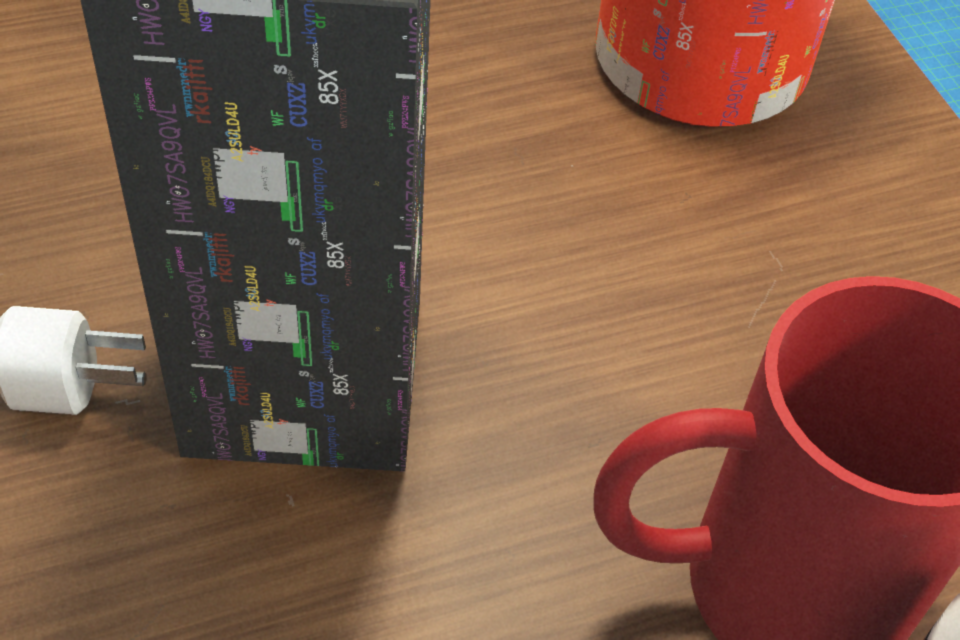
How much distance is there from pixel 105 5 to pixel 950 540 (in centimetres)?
23.2

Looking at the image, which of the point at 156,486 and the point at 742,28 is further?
the point at 742,28

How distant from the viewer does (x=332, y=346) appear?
38.3cm

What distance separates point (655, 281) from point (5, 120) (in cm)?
25.3

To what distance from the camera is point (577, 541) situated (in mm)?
423

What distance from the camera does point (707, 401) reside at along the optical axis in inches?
18.05

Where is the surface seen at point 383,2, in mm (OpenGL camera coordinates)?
(-20, 67, -287)

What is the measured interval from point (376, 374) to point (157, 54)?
12.5cm

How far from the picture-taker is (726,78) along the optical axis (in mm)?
512

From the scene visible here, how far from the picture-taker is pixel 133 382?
42.7 centimetres

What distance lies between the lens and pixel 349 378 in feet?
1.296

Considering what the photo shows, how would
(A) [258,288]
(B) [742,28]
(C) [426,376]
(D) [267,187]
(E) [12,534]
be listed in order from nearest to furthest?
(D) [267,187] → (A) [258,288] → (E) [12,534] → (C) [426,376] → (B) [742,28]

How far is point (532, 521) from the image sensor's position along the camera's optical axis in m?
0.427

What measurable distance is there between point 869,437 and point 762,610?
0.216 feet

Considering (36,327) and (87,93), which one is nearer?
(36,327)

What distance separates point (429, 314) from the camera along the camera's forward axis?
475 millimetres

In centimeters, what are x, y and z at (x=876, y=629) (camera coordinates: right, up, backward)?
(10.7, -8.3, -36.8)
